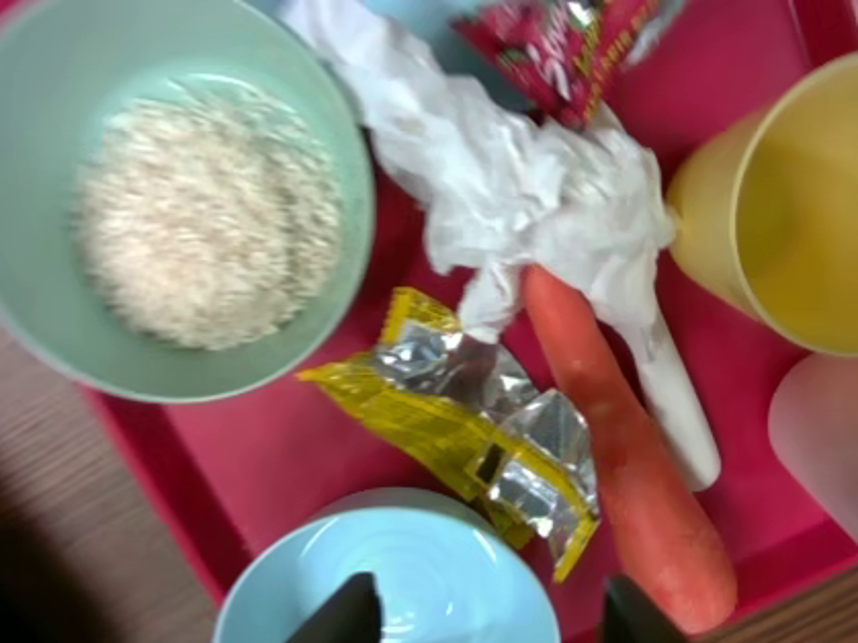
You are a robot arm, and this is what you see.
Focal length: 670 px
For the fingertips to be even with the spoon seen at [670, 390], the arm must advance 5.9 inches.
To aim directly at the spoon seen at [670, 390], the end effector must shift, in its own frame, down.
